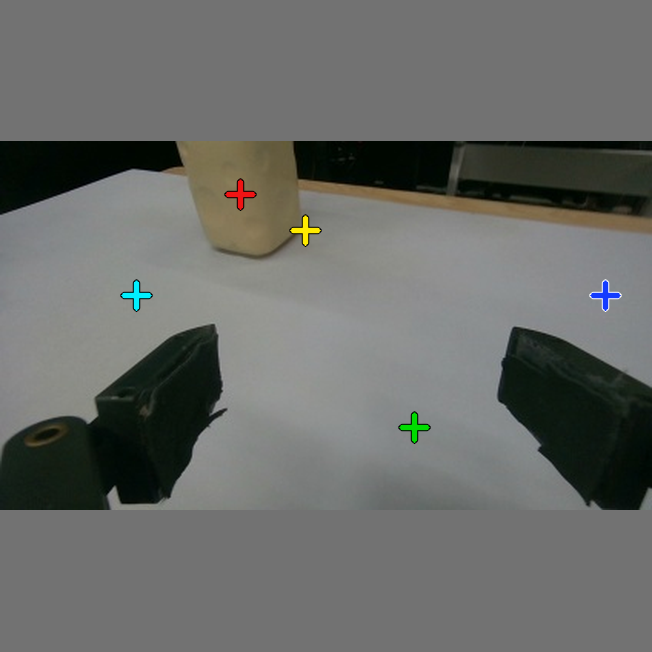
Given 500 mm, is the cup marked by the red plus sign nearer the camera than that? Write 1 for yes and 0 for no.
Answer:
1
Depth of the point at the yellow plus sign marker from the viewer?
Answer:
371 mm.
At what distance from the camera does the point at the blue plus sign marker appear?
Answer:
252 mm.
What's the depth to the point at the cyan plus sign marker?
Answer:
295 mm.
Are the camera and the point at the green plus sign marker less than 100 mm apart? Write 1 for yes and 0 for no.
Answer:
0
